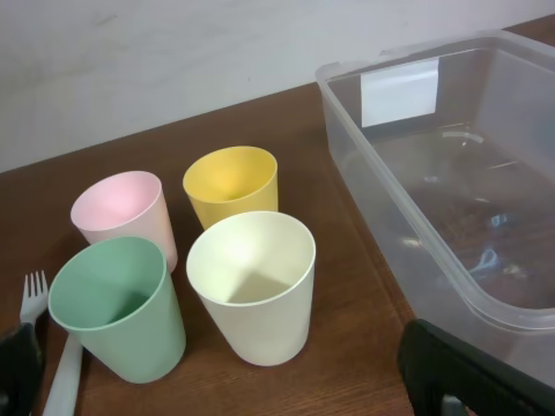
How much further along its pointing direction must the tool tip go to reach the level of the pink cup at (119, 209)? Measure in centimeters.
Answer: 23.5 cm ahead.
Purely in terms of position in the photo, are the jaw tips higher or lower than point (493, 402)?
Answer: In the photo, the jaw tips appear higher than point (493, 402).
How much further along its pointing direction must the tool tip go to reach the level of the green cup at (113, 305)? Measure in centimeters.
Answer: 15.7 cm ahead.
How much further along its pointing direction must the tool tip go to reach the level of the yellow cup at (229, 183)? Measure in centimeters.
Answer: 24.3 cm ahead.
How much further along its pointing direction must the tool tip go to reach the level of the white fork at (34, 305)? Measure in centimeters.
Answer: 19.7 cm ahead.
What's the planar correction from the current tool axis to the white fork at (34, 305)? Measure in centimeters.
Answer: In gripper coordinates, pointing the fingers straight at the white fork at (34, 305) calls for a shift of 17.5 cm to the left and 15.8 cm down.
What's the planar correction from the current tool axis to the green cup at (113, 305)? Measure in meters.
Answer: Aligning the claw with the green cup at (113, 305) in the gripper's own frame takes 0.086 m to the left and 0.123 m down.
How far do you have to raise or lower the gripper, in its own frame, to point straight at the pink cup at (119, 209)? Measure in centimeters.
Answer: In the end effector's frame, the vertical correction needed to align with the pink cup at (119, 209) is 7.9 cm down.
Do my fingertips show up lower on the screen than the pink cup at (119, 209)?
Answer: Yes.
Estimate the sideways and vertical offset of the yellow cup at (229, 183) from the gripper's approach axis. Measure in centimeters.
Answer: Go 0.4 cm to the right and 5.6 cm down.
